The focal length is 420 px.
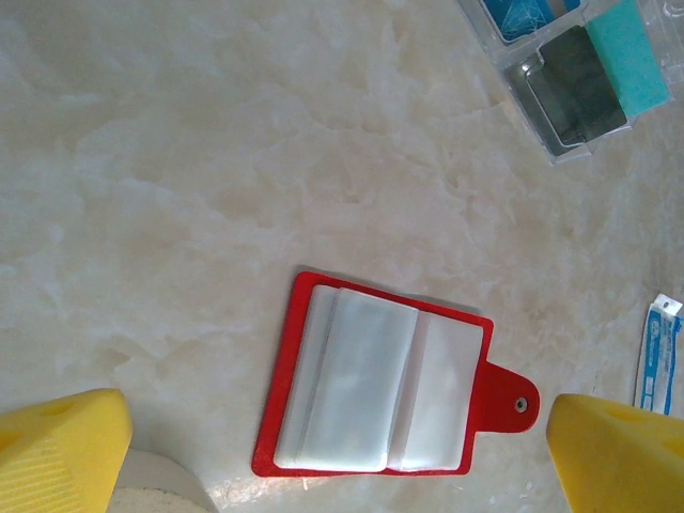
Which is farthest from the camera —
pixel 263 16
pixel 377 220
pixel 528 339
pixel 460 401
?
pixel 528 339

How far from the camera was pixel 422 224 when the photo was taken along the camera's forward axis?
0.274 m

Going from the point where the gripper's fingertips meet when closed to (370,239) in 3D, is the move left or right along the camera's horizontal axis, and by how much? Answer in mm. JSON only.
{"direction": "right", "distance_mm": 20}

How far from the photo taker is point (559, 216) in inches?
14.23

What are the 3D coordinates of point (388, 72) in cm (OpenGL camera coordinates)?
(3.3, 11.6, -25.8)

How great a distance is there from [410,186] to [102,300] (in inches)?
7.27

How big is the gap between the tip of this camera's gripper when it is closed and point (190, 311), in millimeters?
122

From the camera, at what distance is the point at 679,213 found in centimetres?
50.4

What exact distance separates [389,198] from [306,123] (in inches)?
2.70

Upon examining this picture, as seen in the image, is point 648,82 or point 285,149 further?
point 648,82

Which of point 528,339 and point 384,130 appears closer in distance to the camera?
point 384,130

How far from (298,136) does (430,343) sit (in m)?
0.147

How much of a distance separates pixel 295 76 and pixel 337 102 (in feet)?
0.091

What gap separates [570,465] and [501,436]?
26.4 cm

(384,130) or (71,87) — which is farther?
(384,130)

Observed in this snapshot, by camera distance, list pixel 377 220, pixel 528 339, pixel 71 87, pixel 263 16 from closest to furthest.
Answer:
pixel 71 87 < pixel 263 16 < pixel 377 220 < pixel 528 339

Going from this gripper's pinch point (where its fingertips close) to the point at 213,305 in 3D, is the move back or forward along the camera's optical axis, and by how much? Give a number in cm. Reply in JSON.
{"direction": "forward", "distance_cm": 10.6}

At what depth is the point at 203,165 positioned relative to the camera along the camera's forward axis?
0.648ft

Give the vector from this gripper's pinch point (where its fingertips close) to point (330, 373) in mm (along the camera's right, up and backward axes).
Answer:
(-3, -26, -130)

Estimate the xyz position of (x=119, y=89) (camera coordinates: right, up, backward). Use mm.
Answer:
(-92, 73, -178)

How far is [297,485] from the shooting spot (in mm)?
224

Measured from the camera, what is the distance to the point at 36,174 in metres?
0.162

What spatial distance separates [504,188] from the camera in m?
0.320

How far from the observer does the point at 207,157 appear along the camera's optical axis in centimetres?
19.8

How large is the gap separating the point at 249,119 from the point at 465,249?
0.563ft

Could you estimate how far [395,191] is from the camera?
0.261 meters

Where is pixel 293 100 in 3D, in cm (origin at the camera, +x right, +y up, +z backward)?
(-2.2, 8.4, -22.3)
